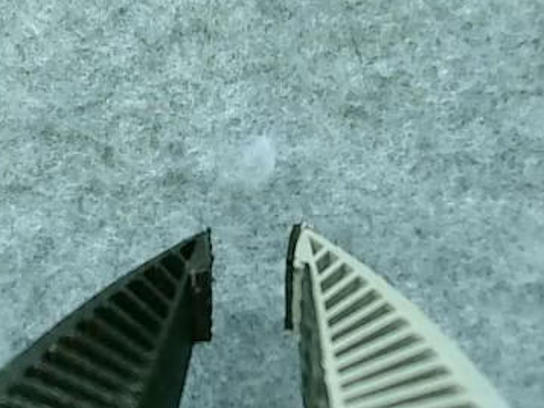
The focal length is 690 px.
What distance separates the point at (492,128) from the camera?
14 cm
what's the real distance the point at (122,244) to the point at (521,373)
8 cm
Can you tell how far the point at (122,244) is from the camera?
14 cm
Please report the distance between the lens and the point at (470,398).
9 cm
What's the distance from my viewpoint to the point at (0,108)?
14 cm
